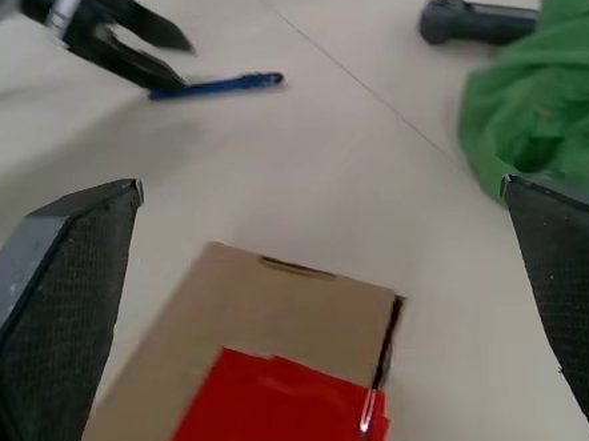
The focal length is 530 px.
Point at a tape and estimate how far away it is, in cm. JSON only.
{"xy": [276, 419], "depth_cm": 18.2}
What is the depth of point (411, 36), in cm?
60.0
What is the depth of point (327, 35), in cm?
59.4
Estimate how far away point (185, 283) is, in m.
0.232
